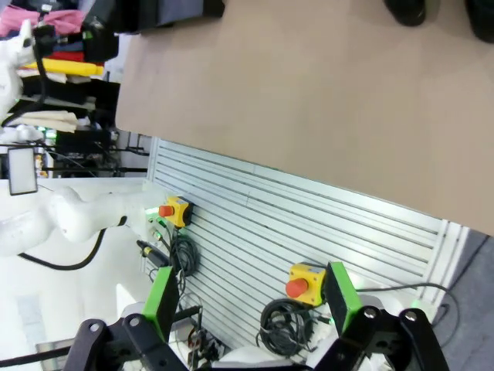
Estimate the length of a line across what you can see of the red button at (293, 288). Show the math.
Actual size ≈ 4.7 cm
Edges: (285, 291), (307, 285)
Size in the image = √((307 − 285)² + (291 − 285)²) = 23 px
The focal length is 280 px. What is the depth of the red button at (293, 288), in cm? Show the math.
Depth = focal length × actual size ÷ size in the image = 280 × 4.7 ÷ 23 = 57.2 cm
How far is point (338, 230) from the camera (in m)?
0.589
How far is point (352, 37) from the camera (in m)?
0.408
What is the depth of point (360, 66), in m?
0.406
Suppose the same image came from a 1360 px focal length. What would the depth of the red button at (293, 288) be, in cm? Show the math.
Depth = focal length × actual size ÷ size in the image = 1360 × 4.7 ÷ 23 = 277.9 cm
